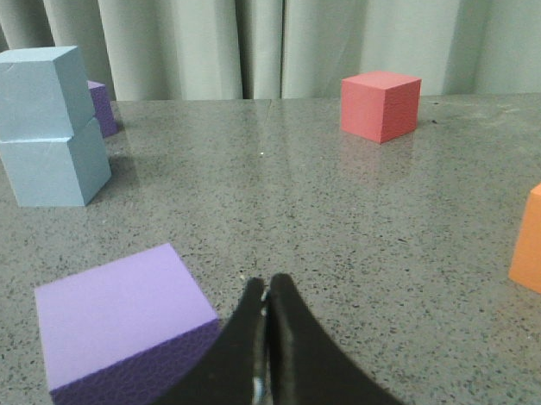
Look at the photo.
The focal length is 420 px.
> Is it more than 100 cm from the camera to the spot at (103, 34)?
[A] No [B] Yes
A
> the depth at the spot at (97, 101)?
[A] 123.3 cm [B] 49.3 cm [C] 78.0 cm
B
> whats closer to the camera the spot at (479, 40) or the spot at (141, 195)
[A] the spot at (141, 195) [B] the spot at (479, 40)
A
